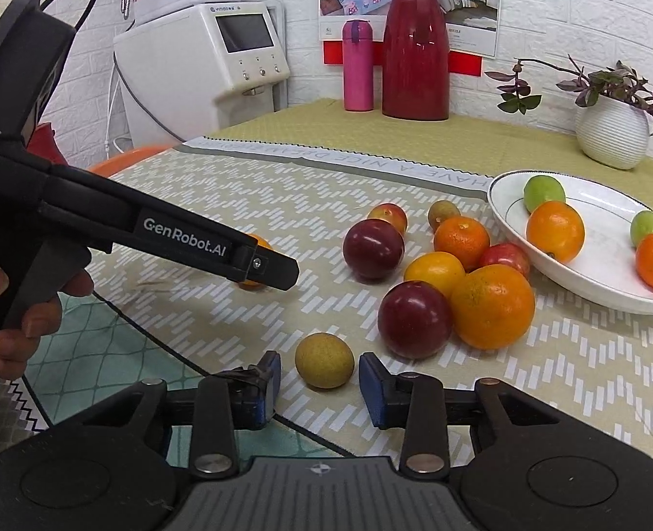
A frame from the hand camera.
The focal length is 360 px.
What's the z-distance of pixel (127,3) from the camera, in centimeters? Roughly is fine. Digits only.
55

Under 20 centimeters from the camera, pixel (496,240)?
no

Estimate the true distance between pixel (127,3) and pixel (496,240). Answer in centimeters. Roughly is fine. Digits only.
86

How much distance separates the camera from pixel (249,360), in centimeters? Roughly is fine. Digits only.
18

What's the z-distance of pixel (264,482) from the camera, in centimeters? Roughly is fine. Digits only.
5

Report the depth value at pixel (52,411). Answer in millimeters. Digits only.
142

